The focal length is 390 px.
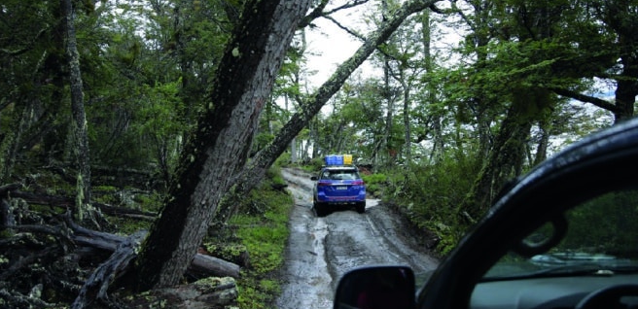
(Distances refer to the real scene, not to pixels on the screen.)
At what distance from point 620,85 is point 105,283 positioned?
7.71 m

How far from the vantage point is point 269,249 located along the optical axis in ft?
29.8

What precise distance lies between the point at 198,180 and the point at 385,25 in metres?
6.00

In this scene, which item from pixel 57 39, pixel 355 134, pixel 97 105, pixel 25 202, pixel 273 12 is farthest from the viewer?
pixel 355 134

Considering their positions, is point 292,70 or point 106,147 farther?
point 292,70

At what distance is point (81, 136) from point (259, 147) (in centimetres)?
1551

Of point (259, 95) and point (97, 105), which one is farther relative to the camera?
point (97, 105)

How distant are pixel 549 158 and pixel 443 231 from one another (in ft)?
30.7

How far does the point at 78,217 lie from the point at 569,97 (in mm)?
9157

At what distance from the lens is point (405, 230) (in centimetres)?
1177

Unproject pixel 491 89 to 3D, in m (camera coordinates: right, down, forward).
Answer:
(2.77, -1.04, 6.24)

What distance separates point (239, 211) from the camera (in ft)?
42.0

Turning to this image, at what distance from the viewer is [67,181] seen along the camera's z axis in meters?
10.7

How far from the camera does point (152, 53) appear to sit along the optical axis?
1434cm

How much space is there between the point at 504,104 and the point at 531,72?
199cm

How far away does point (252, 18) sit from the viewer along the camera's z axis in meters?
4.32

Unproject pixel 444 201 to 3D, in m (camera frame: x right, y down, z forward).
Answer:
(3.45, 1.29, 10.68)

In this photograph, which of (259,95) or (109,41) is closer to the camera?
(259,95)

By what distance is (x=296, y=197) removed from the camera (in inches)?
798

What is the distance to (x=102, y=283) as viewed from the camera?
4.20 m

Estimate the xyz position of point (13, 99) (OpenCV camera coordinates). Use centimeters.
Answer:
(-706, -127, 922)

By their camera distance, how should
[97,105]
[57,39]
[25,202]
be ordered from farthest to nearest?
1. [97,105]
2. [57,39]
3. [25,202]

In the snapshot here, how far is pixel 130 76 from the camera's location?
11383mm
